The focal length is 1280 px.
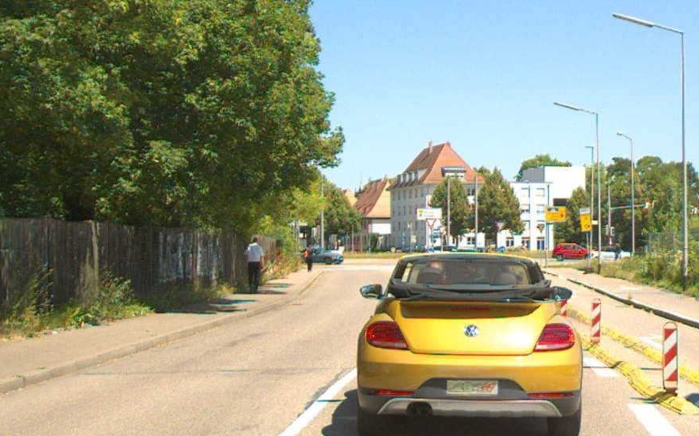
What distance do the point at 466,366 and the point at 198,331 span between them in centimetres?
1612

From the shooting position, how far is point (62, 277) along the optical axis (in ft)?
84.1

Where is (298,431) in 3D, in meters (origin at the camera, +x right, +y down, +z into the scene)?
(-0.42, 1.70, 10.69)

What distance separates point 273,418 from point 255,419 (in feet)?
0.54

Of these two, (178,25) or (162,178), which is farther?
(162,178)

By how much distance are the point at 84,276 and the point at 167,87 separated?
5.58 meters

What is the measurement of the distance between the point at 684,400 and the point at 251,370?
20.8 feet

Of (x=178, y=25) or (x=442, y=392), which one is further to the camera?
(x=178, y=25)

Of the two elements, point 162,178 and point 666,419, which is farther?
point 162,178

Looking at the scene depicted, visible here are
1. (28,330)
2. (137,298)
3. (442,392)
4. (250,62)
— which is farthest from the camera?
(137,298)

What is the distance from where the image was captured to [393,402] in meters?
9.14

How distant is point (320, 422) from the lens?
11.2 meters

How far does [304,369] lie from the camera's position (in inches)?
653

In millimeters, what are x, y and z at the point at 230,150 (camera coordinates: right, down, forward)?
(-2893, -1585, 31746)

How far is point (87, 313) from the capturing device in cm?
2491

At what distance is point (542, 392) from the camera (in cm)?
899

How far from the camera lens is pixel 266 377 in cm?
1549

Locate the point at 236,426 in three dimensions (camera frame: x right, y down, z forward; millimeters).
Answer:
(-974, 1718, 11104)

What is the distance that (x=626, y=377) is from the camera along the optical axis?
1525 centimetres

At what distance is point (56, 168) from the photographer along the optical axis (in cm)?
2878

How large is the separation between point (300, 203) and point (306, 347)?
28.8m

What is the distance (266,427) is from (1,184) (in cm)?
1670

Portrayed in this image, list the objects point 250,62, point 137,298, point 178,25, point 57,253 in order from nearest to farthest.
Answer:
point 178,25, point 57,253, point 250,62, point 137,298
